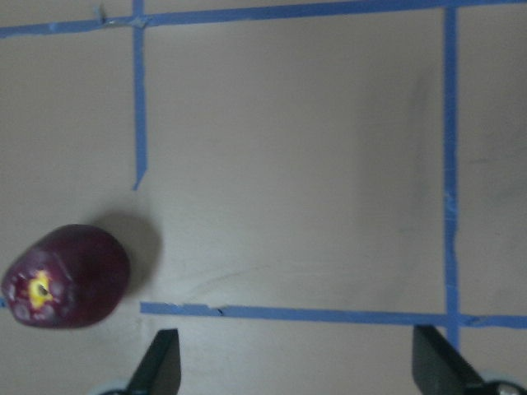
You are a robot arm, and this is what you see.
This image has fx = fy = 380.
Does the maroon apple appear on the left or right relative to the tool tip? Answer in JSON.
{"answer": "left"}
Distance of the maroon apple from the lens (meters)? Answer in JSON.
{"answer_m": 0.261}
